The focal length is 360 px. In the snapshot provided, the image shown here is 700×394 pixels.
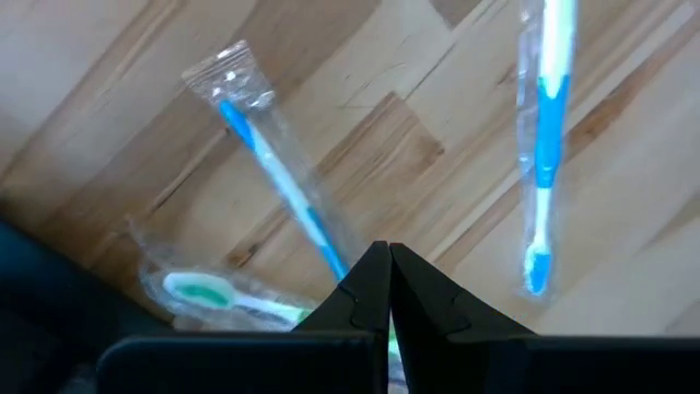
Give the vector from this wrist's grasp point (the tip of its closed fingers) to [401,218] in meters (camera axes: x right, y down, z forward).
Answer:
(0.016, -0.009, 0.079)

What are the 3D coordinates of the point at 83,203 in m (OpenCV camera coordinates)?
(-0.119, 0.001, 0.156)

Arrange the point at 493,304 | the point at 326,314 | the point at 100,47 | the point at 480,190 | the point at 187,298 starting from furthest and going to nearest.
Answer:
the point at 493,304 → the point at 480,190 → the point at 187,298 → the point at 100,47 → the point at 326,314

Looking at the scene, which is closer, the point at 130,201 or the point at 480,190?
the point at 130,201

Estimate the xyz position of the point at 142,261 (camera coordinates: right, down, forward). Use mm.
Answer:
(-100, 29, 168)

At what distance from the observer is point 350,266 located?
0.625 feet

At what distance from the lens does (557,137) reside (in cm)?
19.3

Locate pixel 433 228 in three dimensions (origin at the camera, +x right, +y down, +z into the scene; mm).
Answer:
(45, 15, 194)

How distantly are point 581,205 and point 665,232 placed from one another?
2.93 inches

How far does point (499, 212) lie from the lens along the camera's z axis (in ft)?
0.66

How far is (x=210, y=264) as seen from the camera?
0.17m

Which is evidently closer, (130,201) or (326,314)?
(326,314)

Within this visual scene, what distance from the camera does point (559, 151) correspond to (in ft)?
0.64

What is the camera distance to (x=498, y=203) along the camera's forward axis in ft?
0.65

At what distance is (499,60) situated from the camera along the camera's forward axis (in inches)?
6.94

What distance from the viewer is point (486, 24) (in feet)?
0.56

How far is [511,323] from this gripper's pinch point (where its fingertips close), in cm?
5.2

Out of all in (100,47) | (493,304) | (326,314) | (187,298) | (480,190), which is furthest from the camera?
(493,304)

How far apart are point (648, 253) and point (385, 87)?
211 millimetres

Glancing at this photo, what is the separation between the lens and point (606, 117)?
19.8cm

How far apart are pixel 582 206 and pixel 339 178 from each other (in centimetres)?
14.9

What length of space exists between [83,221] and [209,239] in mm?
54

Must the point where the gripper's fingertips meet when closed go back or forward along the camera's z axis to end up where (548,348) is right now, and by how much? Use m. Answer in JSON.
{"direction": "back", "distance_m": 0.075}

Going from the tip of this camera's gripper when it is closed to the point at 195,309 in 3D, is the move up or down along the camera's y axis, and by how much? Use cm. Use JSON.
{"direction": "down", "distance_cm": 3.6}

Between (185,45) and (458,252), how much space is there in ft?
0.56

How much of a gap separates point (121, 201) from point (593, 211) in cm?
25.7

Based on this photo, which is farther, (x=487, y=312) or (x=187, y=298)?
(x=187, y=298)
